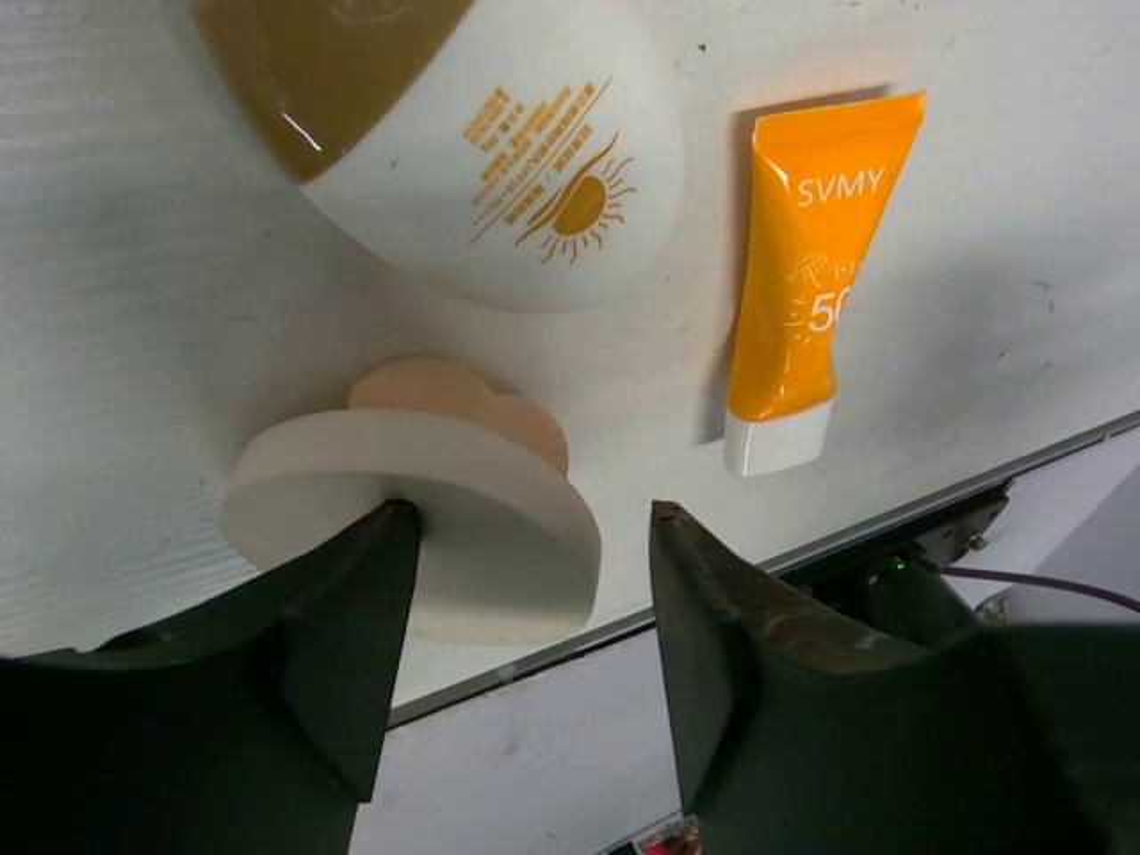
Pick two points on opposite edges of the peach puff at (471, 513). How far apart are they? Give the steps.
Actual size ≈ 7.2 cm
Endpoints: (270, 427), (599, 568)
Size in the image = √((599 - 270)² + (568 - 427)²) = 358 px
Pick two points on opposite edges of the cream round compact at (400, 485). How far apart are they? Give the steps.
Actual size ≈ 7.2 cm
Endpoints: (271, 428), (598, 572)
Size in the image = √((598 - 271)² + (572 - 428)²) = 357 px
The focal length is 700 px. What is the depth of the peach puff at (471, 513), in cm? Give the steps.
Distance from the camera = focal length × actual size / size in the image = 700 × 7.2 / 358 = 14.1 cm
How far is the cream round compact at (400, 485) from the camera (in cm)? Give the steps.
Distance from the camera = focal length × actual size / size in the image = 700 × 7.2 / 357 = 14.1 cm
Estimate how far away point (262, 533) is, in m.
0.153
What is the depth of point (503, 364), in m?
0.178
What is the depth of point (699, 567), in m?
0.103
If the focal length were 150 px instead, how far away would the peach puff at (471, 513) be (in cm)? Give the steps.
Distance from the camera = focal length × actual size / size in the image = 150 × 7.2 / 358 = 3.0 cm
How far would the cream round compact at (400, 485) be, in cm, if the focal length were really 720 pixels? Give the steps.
Distance from the camera = focal length × actual size / size in the image = 720 × 7.2 / 357 = 14.5 cm
